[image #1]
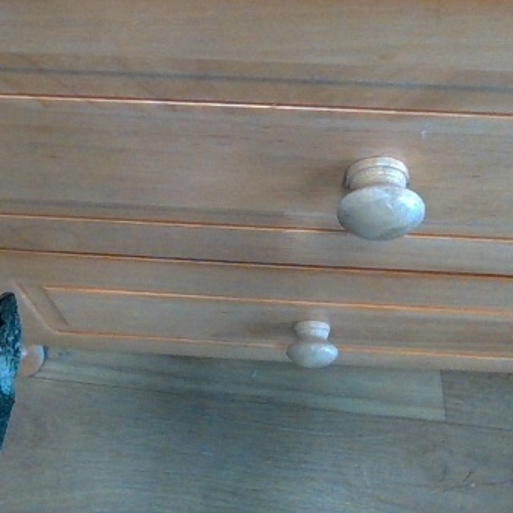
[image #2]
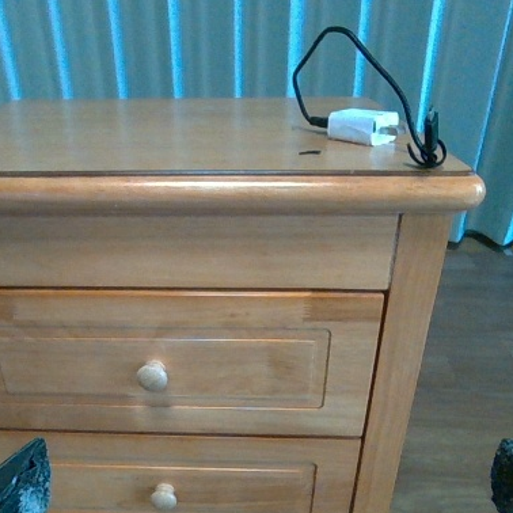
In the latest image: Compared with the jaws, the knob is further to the left in the image.
